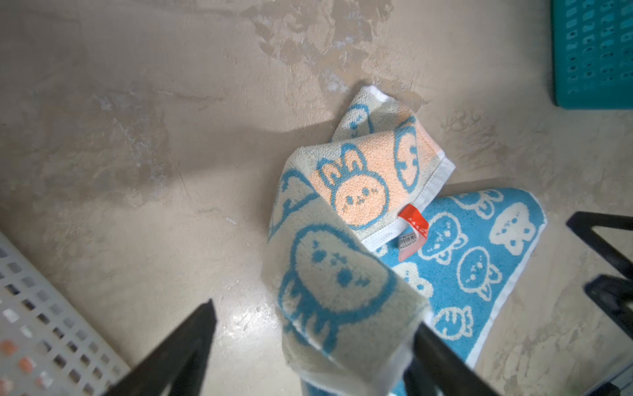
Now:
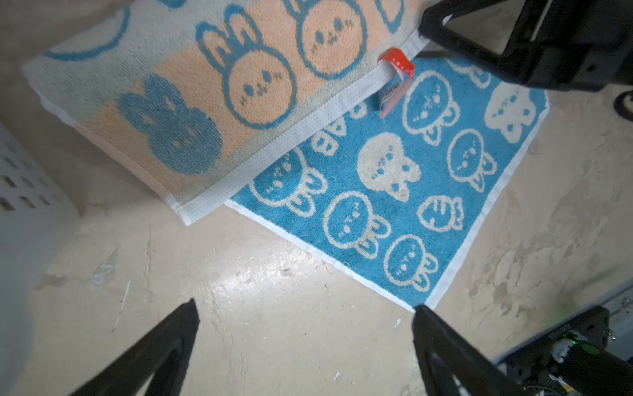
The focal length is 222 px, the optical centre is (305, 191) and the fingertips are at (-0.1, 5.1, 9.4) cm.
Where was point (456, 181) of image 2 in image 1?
[465, 293]
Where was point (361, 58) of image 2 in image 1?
[384, 215]
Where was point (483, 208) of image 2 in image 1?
[491, 314]
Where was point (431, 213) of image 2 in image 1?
[444, 324]
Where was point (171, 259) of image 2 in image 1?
out of view
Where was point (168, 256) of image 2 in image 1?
out of view
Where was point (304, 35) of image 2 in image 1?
[337, 199]
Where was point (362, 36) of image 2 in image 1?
[385, 200]
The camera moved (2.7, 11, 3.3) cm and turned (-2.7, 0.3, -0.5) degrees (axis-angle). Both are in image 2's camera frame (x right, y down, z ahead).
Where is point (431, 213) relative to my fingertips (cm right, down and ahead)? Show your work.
In image 1: (444, 324)
Lens distortion: small, but non-square pixels can throw off triangulation
Depth by eye ≈ 22.7 cm
Right of the camera ≈ 13.0 cm
Down from the camera ≈ 2.1 cm
Offset = (right, down, depth) − fingertips = (13.0, 2.1, 22.7) − (-0.1, 5.1, 9.4) = (13.1, -3.0, 13.3) cm
Would the fingertips close on that exact spot? no
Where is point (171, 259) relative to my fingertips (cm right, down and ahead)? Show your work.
In image 1: out of view, so can't triangulate
Depth by eye ≈ 16.7 cm
Right of the camera ≈ -10.1 cm
Down from the camera ≈ 4.8 cm
Offset = (right, down, depth) − fingertips = (-10.1, 4.8, 16.7) − (-0.1, 5.1, 9.4) = (-10.0, -0.3, 7.3) cm
Would the fingertips close on that exact spot? no
